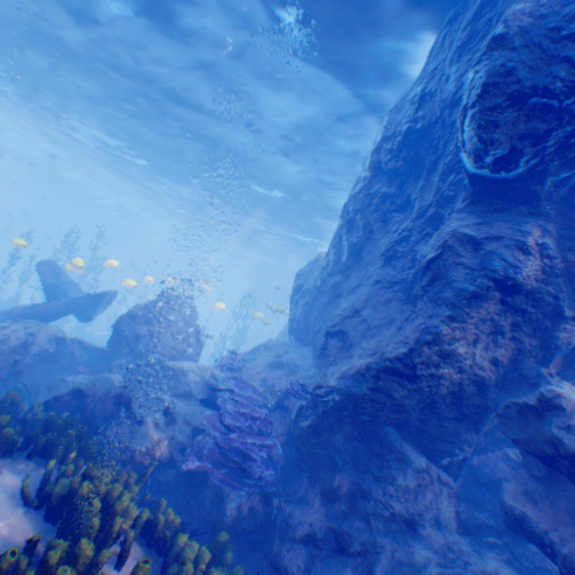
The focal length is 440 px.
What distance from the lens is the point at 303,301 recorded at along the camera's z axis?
15069 millimetres

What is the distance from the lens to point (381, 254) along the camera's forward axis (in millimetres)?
10599

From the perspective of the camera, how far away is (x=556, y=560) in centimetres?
550

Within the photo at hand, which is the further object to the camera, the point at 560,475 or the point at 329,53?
the point at 329,53

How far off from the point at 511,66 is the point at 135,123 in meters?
20.9

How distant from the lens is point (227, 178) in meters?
25.8

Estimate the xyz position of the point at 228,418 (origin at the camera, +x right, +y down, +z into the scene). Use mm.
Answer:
(-1100, 2374, 8375)

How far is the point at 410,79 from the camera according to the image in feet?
39.4

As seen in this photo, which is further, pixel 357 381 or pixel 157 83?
pixel 157 83

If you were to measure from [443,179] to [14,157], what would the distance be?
4724 cm

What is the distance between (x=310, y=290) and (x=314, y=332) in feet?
5.27

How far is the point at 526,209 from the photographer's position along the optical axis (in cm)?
705

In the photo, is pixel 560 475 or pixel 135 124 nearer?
pixel 560 475

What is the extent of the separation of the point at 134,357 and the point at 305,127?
1047 centimetres

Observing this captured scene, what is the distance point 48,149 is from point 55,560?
1475 inches

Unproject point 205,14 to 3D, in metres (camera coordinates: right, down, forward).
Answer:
(-2.44, -8.15, 12.14)

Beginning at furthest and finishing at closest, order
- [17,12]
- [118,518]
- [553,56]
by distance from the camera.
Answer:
[17,12] > [553,56] > [118,518]

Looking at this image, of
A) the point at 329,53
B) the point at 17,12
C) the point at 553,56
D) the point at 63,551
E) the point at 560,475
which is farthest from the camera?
the point at 17,12

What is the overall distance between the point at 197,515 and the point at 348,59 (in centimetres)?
1172

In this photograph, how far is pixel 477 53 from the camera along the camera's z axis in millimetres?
6150

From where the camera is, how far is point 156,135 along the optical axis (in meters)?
23.1

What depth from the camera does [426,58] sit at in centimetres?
1050

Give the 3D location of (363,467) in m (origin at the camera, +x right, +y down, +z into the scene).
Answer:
(1.26, 2.95, 7.68)
